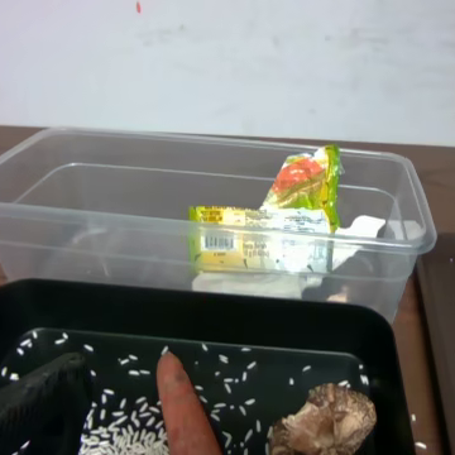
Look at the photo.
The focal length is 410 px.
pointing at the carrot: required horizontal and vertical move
left 0.061m, then down 0.123m
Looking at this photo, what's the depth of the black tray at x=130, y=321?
0.290m
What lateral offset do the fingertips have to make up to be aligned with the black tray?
left 0.112m
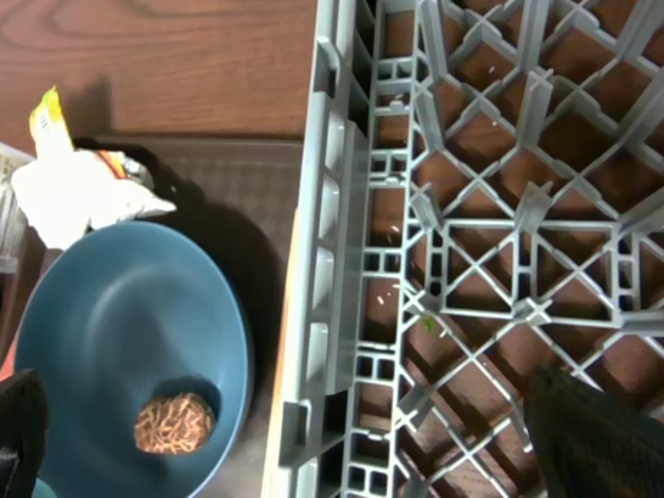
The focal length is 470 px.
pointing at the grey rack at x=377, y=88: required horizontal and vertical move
right 0.060m, then up 0.031m
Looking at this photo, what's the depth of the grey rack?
0.324m
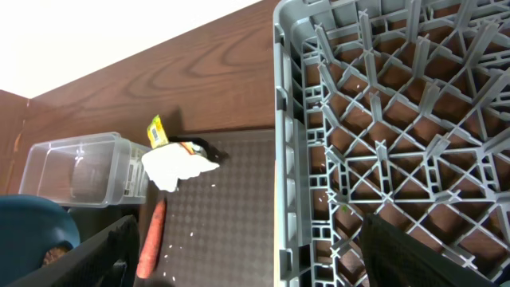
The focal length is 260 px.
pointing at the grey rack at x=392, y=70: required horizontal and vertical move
right 0.189m, then up 0.015m
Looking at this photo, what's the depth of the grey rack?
0.351m
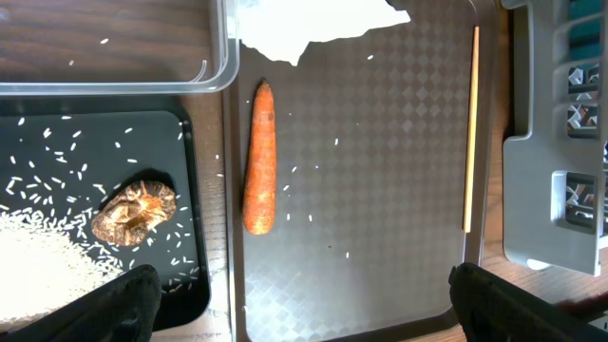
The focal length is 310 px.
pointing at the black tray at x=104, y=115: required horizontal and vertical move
left 0.165m, then up 0.004m
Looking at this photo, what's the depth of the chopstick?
0.351m
